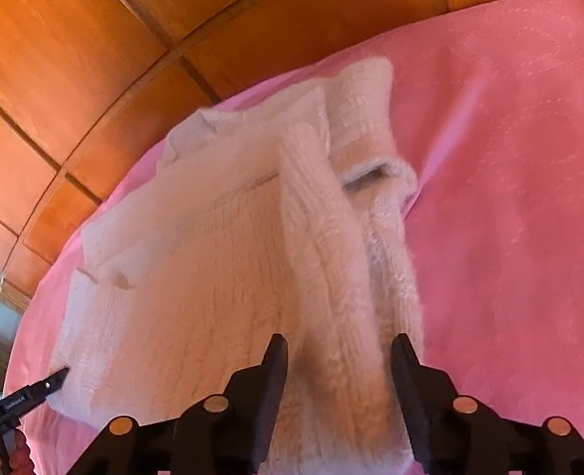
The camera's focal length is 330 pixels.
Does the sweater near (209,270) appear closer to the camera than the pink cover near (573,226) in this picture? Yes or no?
No.
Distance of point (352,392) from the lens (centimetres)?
10.4 cm.
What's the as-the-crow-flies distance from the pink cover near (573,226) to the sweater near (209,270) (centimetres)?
approx 21.7 cm
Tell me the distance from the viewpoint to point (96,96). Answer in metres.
Around 0.458 m.
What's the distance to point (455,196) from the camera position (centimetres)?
15.4 cm or so.
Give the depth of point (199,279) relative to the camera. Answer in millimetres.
About 219 mm from the camera.
